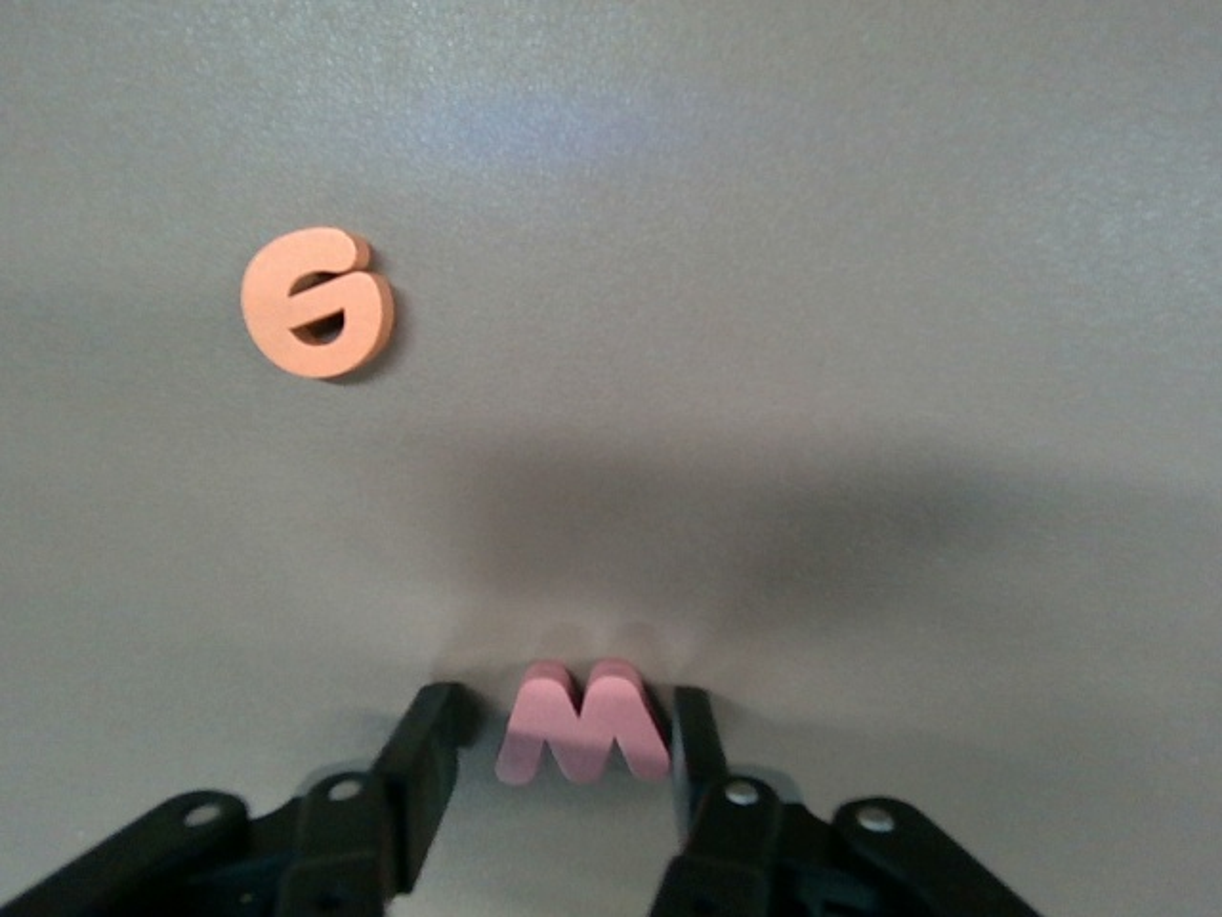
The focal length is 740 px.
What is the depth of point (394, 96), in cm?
13.0
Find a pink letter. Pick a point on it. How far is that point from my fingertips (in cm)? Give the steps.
Where the fingertips would meet: pixel (567, 730), depth: about 16.4 cm
Pink letter: pixel (545, 715), depth: about 14.8 cm
Forward = object depth - fingertip depth = 14.8 - 16.4 = -1.6 cm
Right of the fingertips: about -0.3 cm
Down from the fingertips: about -0.9 cm
Straight-line distance = sqrt(forward^2 + right^2 + down^2) = sqrt((-1.6)^2 + (-0.3)^2 + (-0.9)^2) = 1.9 cm
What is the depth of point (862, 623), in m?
0.149
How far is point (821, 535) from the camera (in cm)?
14.6
